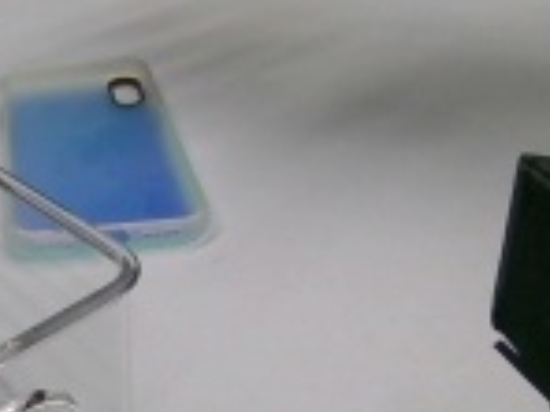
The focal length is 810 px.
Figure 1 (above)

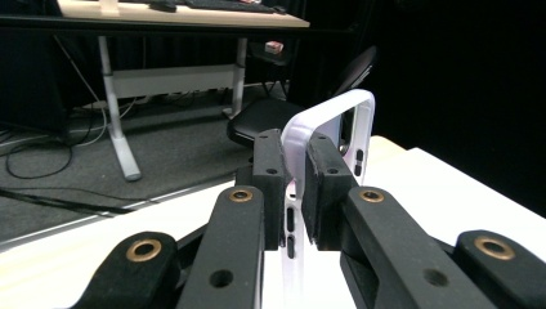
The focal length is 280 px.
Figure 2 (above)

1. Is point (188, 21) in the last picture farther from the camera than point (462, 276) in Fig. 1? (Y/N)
Y
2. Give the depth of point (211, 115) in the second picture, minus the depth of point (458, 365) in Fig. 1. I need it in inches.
69.7 in
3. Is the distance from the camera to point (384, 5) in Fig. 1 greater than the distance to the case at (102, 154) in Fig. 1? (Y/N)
Y
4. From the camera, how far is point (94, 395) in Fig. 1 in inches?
6.4 in
